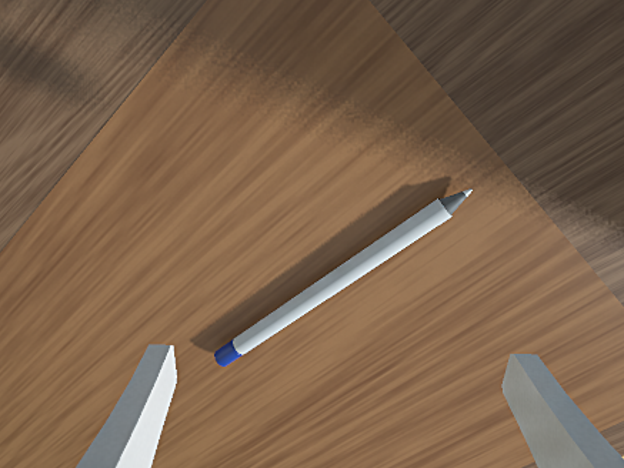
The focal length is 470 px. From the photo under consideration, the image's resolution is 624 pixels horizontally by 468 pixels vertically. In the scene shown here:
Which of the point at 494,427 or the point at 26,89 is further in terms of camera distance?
the point at 494,427

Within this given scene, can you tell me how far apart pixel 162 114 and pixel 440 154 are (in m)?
0.10

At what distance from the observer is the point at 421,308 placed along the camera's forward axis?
18.9 centimetres

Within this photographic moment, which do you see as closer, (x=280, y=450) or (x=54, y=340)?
(x=54, y=340)

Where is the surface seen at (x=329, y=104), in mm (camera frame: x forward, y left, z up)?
(154, -5, 42)

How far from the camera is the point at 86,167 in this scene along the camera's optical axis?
0.549 ft

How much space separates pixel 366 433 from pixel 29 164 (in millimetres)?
183

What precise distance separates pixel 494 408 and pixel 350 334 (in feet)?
0.24

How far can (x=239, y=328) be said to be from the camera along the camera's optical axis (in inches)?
7.79

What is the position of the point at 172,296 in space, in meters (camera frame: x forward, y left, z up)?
(0.192, 0.058, -0.026)

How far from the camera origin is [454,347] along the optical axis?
0.20 meters

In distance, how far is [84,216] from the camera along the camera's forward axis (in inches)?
6.95

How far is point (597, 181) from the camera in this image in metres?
0.16

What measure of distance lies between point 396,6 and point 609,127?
7.8cm

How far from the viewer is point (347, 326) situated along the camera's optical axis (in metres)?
0.19

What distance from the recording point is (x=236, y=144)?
16.1cm
